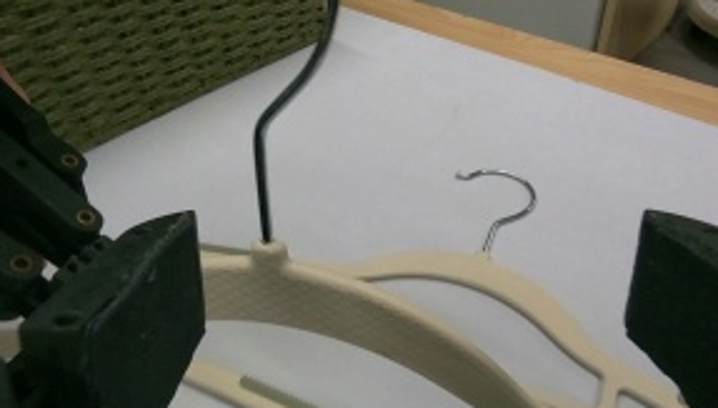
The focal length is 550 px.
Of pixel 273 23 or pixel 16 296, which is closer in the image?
pixel 16 296

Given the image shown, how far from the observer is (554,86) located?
429 millimetres

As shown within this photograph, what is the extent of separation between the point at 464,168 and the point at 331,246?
0.353 ft

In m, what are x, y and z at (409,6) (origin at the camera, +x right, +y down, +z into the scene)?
(0.057, -0.225, 0.619)

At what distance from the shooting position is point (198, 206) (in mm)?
346

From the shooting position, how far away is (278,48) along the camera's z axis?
48.5 centimetres

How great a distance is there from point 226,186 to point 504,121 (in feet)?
0.665

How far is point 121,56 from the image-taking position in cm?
38.9

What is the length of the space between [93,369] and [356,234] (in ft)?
0.845

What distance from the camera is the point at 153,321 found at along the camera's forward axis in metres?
0.077

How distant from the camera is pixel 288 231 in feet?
1.062

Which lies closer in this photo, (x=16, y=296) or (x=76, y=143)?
(x=16, y=296)

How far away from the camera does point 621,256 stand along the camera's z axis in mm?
291

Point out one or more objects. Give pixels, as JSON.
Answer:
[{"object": "metal hook", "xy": [286, 93]}]

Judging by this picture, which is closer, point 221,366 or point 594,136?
point 221,366

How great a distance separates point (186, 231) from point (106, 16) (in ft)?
1.128

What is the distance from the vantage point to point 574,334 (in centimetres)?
25.5

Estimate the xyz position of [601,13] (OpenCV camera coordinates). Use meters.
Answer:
(0.628, -0.492, 1.391)
